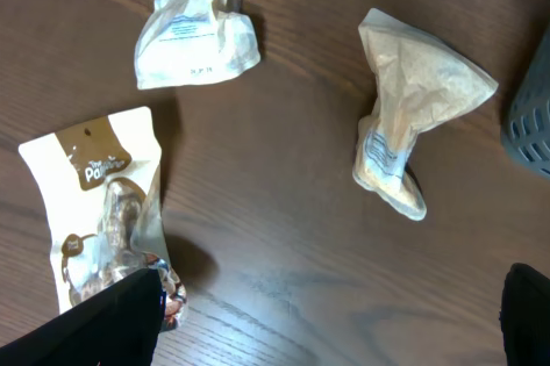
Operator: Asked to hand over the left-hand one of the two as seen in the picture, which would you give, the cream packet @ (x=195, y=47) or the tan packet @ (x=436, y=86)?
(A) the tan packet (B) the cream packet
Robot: (B)
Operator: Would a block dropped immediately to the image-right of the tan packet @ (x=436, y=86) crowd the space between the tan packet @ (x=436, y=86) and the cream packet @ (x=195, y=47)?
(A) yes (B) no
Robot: (B)
